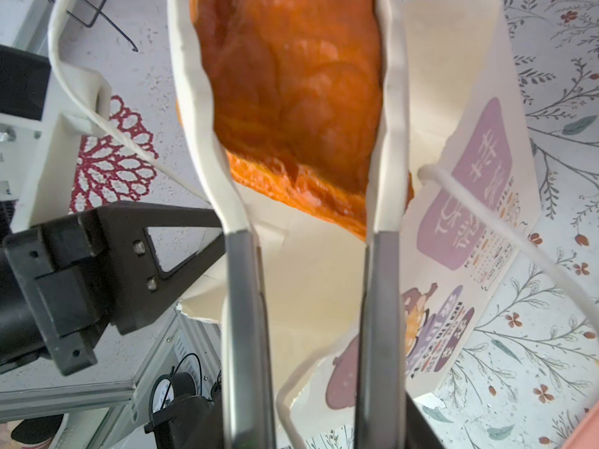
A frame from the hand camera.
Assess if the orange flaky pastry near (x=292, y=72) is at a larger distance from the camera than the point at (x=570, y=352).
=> No
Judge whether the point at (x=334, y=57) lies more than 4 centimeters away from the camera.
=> Yes
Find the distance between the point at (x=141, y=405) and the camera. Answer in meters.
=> 0.671 meters
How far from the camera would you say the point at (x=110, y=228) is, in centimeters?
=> 16.5 centimeters
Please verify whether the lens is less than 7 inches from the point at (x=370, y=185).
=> Yes
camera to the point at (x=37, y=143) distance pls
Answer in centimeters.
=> 16.4 centimeters
